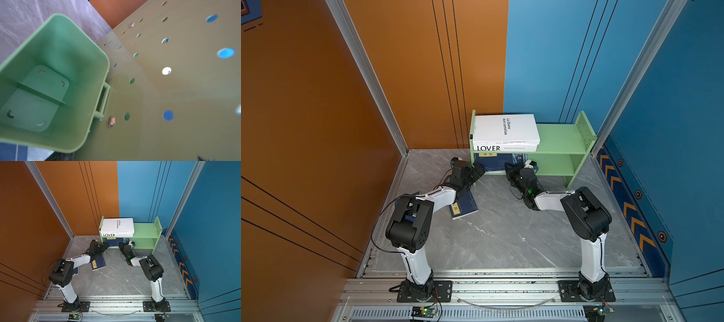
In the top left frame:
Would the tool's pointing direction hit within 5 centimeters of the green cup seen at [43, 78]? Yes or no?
no

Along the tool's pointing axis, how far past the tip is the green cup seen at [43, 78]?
approx. 7.8 centimeters

